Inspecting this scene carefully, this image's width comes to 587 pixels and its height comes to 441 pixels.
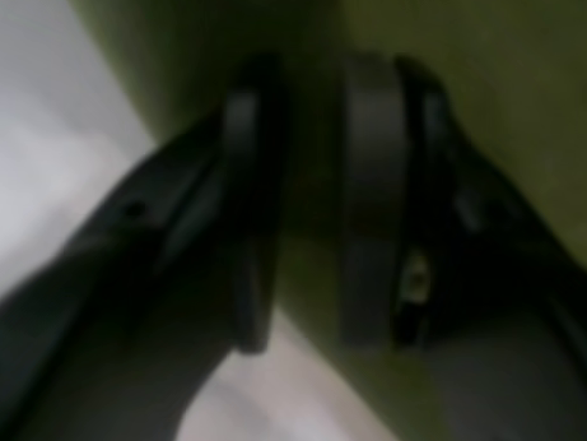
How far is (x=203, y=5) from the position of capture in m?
0.111

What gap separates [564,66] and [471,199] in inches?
1.90

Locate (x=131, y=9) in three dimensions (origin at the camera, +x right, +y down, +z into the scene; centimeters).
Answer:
(-2.6, -3.4, 11.1)

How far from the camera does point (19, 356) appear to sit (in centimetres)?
6.4

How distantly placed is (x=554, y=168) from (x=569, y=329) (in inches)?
2.29

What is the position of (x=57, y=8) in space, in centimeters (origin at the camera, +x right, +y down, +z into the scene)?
(-3.9, -3.5, 11.3)

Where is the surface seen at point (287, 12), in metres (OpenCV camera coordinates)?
(-0.001, -0.035, 0.112)

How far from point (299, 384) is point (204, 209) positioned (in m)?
0.046

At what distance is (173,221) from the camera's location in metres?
0.084

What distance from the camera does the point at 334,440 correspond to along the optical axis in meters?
0.123

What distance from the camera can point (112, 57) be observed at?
113 mm

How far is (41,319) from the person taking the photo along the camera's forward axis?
0.069 metres

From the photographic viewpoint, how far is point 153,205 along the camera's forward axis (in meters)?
0.086

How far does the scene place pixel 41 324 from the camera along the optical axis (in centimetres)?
6.8

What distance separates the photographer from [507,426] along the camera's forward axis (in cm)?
7.8
